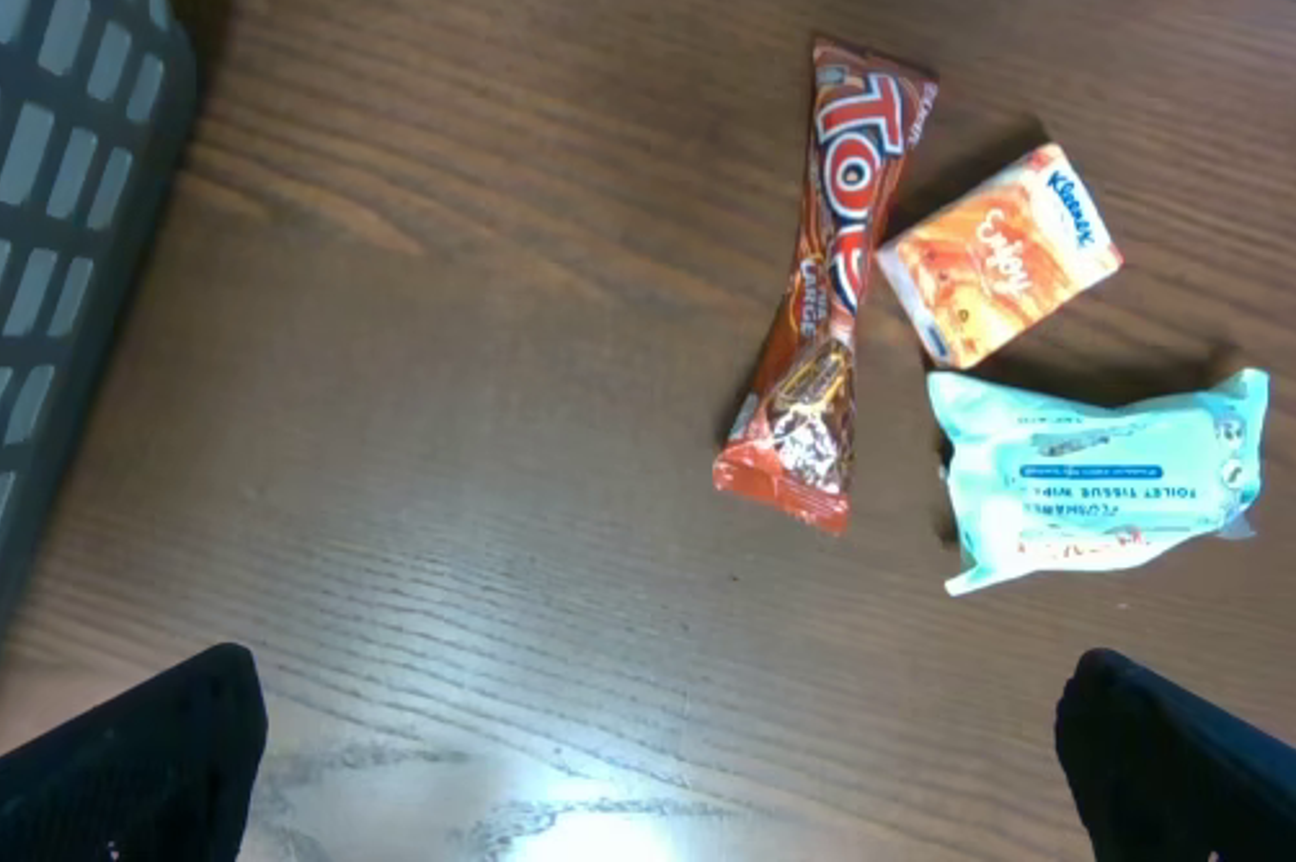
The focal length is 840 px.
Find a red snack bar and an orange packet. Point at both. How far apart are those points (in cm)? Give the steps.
Red snack bar: pixel (786, 458), depth ≈ 30.0 cm
Orange packet: pixel (987, 267), depth ≈ 29.7 cm
Offset in the image plane ≈ 9.8 cm
Depth offset = 30.0 - 29.7 = 0.3 cm
Straight-line distance = sqrt(offset in the image plane^2 + depth offset^2) = sqrt(9.8^2 + 0.3^2) = 9.8 cm
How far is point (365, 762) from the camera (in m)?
0.32
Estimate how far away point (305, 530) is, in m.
0.32
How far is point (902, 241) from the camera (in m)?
0.30
